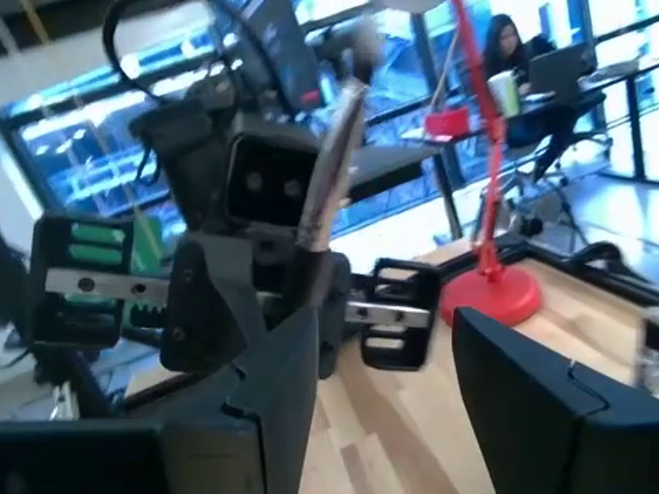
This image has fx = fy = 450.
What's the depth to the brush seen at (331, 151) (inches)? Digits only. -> 6.9
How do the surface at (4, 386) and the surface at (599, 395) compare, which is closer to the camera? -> surface at (599, 395)
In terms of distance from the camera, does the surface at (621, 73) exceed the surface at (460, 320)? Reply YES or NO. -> YES
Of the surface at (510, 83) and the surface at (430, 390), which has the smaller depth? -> surface at (430, 390)
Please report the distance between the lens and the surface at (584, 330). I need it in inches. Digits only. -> 20.8
